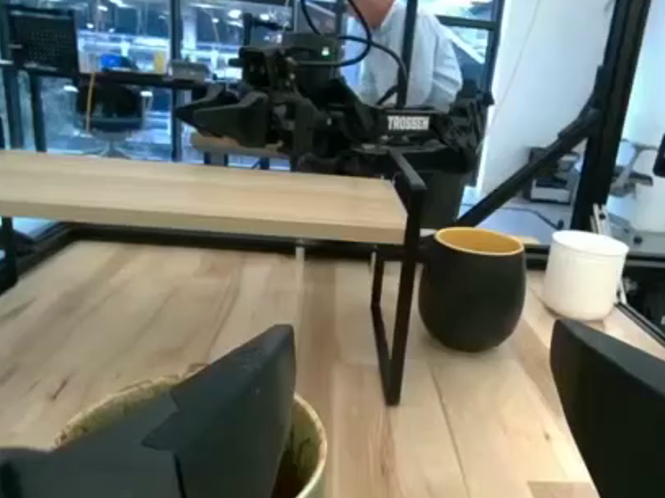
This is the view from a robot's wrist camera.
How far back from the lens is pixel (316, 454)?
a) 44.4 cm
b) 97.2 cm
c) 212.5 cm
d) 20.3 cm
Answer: d
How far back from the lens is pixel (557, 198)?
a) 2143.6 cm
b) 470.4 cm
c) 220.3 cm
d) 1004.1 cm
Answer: b
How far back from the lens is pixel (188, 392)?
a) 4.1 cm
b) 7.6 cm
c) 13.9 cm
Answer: b
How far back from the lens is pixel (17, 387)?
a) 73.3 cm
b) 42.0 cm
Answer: b
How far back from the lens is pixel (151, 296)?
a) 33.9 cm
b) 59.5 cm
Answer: b
